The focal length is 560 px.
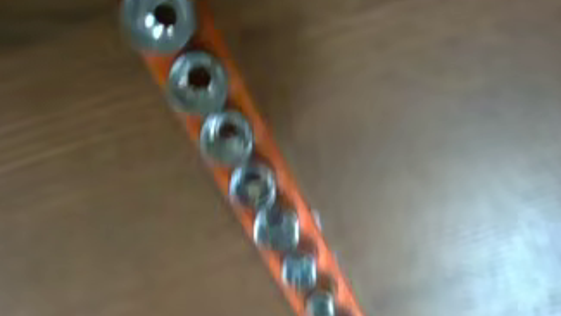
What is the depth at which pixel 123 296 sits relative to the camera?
0.166 meters

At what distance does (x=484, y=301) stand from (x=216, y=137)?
0.336ft

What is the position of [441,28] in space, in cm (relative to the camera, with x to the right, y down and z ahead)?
(4.3, -3.5, 15.3)

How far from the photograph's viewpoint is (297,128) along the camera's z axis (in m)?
0.157

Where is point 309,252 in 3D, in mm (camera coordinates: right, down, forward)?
(8, 26, 152)

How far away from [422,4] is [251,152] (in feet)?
0.200

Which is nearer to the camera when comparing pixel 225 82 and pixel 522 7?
pixel 225 82

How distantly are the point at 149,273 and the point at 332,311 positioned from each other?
5.5cm

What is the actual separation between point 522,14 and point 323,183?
7.1 cm

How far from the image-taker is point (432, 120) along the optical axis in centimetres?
15.9

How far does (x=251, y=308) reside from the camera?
16.9cm

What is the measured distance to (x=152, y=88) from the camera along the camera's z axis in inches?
5.97

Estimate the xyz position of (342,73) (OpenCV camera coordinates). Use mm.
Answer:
(17, -23, 154)

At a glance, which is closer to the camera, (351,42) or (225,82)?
(225,82)

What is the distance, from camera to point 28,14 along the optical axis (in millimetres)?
146

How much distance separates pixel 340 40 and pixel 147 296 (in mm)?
93

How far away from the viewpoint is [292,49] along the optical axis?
0.498 ft

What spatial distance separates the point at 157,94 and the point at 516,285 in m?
0.124

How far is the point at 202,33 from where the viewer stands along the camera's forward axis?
0.490 ft

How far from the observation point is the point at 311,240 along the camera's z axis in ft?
0.508

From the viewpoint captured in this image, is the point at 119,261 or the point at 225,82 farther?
the point at 119,261
